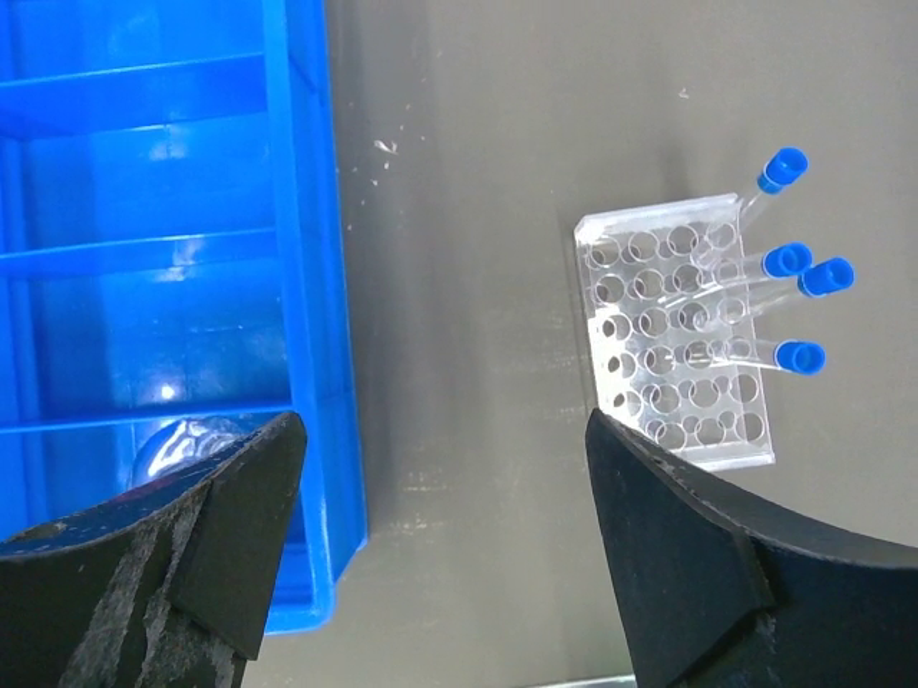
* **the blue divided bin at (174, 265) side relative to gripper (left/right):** Left
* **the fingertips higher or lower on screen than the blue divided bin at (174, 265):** Lower
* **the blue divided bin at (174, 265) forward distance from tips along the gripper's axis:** 0.160 m
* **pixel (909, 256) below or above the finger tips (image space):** Above
